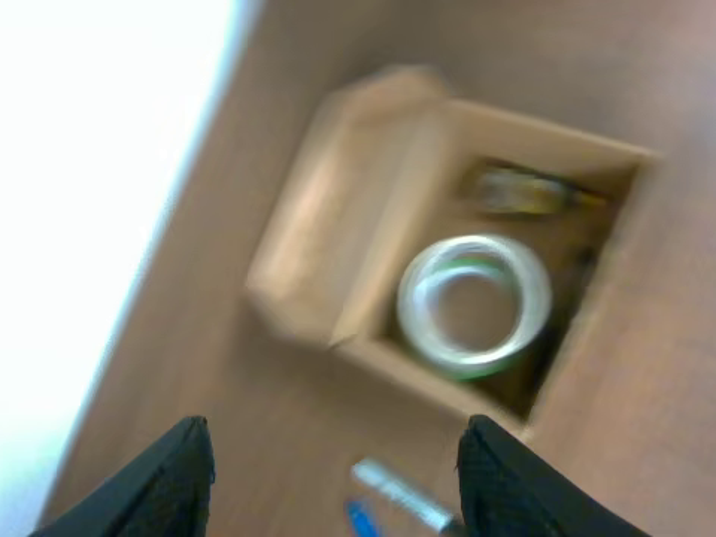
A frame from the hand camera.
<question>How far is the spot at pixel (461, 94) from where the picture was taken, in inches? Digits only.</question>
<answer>17.3</answer>
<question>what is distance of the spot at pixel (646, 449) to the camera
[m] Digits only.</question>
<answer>0.356</answer>
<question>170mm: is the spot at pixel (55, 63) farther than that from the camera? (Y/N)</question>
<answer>Y</answer>
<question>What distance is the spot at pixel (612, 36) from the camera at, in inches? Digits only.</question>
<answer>15.9</answer>
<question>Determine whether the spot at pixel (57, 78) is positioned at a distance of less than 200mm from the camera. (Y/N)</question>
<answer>N</answer>
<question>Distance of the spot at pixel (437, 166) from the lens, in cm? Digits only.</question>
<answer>42.6</answer>
